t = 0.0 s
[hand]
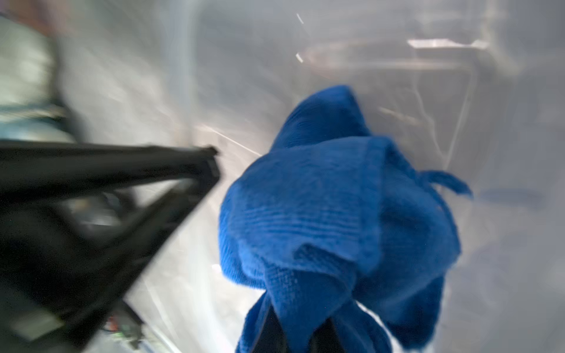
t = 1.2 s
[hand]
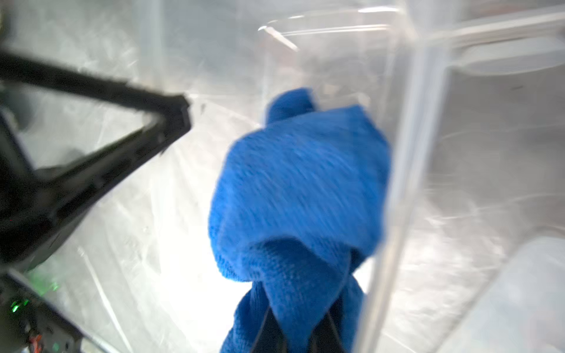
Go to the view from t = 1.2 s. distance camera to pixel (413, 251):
15.3 centimeters
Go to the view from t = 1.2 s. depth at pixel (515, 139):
12.9 centimeters
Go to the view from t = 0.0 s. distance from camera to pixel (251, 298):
19.9 centimeters
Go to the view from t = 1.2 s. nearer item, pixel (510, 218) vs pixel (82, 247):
Pixel (510, 218)
